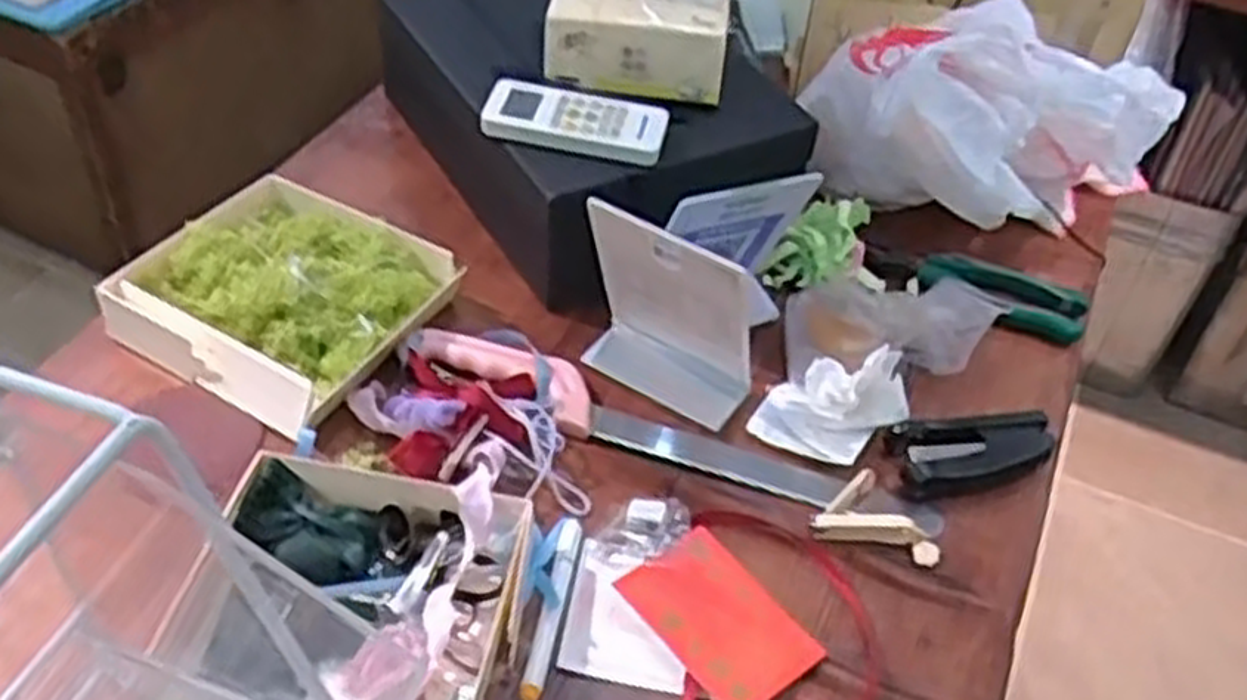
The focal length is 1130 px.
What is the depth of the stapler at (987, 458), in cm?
79.0
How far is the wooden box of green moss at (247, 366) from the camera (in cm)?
83.6
